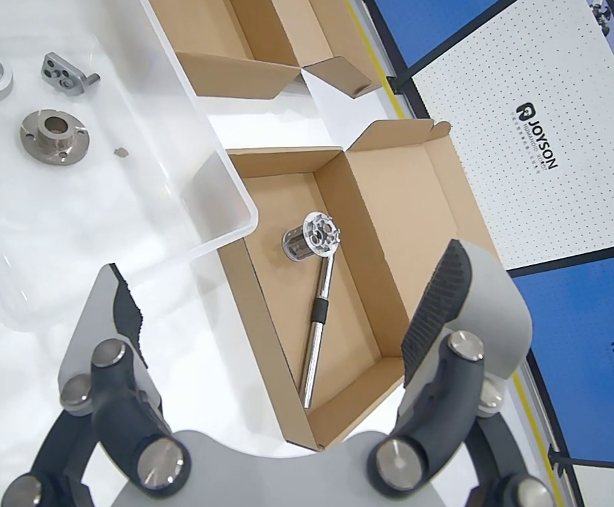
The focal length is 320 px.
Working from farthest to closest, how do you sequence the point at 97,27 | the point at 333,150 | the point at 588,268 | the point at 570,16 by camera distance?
the point at 588,268 > the point at 570,16 > the point at 333,150 > the point at 97,27

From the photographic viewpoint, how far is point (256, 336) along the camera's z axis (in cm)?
33.7

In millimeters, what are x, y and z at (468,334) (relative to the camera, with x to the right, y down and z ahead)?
(39, 20, 80)

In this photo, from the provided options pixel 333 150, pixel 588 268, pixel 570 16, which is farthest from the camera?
pixel 588 268

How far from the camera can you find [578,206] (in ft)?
5.436

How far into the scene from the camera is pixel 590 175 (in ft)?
5.154

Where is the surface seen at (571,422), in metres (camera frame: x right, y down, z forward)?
(1.614, 1.042, 1.985)

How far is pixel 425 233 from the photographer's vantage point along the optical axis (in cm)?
48.9

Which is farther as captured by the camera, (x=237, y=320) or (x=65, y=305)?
(x=237, y=320)

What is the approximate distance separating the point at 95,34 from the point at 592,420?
2764mm

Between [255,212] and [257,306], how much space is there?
96 millimetres

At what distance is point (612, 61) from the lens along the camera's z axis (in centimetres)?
133.5

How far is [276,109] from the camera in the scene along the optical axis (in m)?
0.484

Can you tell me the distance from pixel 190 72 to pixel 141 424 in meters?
0.390

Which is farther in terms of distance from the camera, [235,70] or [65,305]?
[235,70]

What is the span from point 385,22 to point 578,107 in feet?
3.839

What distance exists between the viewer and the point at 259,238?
39.5cm

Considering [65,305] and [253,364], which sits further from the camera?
[253,364]

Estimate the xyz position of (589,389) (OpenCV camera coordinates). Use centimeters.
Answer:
(161.7, 78.6, 184.6)

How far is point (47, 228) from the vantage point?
0.259 meters

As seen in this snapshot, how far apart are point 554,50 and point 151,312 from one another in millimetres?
2074

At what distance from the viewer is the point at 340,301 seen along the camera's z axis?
1.481 ft

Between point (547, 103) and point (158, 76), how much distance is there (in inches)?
77.57
